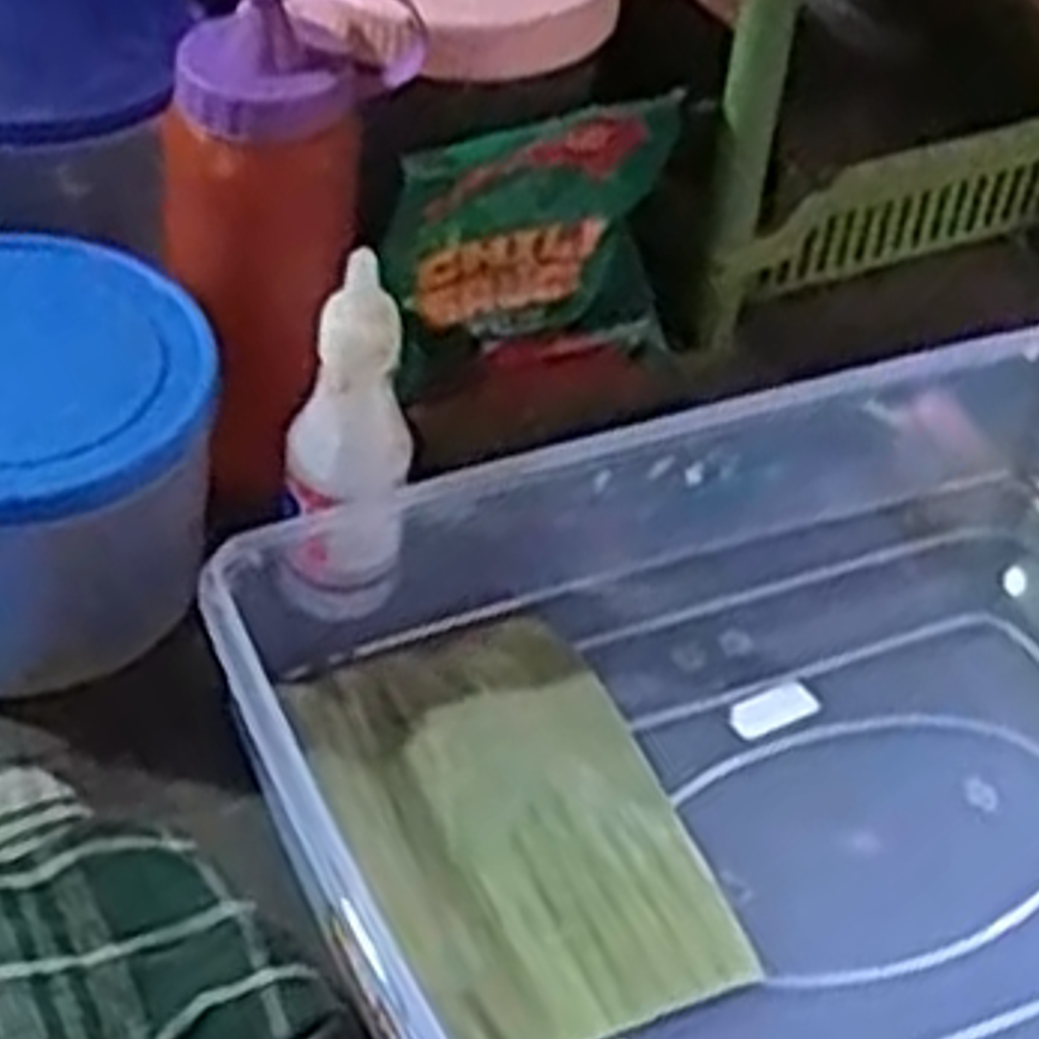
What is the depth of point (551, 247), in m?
0.764
